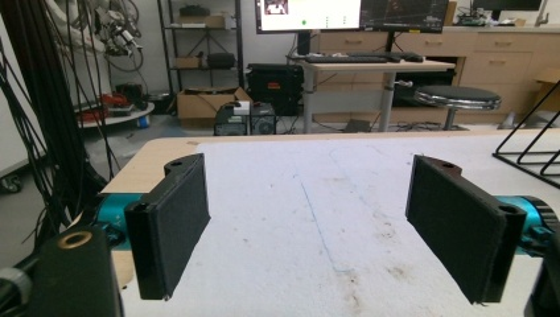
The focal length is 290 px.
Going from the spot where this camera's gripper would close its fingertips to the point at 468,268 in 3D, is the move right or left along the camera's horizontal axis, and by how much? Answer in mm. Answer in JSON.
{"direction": "right", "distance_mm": 40}

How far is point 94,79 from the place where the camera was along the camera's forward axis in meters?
2.326

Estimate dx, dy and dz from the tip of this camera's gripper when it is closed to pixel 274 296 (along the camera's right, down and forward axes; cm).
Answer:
(-1.4, 7.9, 6.5)

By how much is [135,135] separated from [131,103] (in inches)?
14.03

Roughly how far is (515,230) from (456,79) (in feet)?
9.928

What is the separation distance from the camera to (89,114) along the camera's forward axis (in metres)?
2.322

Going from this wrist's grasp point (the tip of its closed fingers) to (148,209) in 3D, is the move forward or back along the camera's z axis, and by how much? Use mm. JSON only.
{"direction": "back", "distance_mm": 46}

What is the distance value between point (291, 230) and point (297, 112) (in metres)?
2.690

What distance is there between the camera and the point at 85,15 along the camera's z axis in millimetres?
2191

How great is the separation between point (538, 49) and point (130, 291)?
3418 millimetres

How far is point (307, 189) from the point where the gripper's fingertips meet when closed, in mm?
188

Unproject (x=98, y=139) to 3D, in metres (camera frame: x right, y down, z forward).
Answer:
(-1.430, -0.149, 2.239)

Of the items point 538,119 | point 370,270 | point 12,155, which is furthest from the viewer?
point 538,119

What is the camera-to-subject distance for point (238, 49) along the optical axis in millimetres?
2773

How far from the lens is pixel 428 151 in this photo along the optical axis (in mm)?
399

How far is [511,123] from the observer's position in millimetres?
2262

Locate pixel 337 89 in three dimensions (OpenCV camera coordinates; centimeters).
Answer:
(51.0, -61.8, 256.5)

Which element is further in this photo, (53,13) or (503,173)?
(53,13)

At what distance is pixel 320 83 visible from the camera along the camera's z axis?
2562 millimetres

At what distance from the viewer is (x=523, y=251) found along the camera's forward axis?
0.071 m

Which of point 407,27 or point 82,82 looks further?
point 82,82

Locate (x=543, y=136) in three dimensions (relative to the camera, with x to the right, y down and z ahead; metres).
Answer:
(0.422, -0.035, 0.457)

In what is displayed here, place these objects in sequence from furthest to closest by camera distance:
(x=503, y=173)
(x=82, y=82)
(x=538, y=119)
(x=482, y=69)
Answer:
(x=482, y=69), (x=82, y=82), (x=538, y=119), (x=503, y=173)

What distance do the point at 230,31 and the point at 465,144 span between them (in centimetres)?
294.8

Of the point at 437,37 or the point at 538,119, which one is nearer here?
the point at 538,119

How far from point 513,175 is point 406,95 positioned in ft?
8.345

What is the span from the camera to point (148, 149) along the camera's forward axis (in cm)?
44.7
